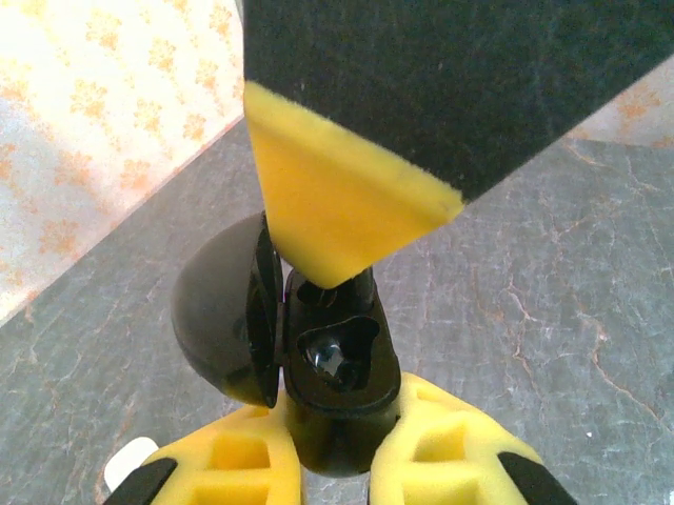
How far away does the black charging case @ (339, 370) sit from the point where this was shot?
8.5 cm.
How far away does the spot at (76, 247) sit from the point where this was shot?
57.9 cm.
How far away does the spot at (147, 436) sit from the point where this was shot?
38.1 cm.
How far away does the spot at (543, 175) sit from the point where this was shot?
55.0 cm.
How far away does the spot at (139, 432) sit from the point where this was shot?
38.4 cm.
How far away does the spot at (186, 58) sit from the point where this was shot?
66.9 cm.
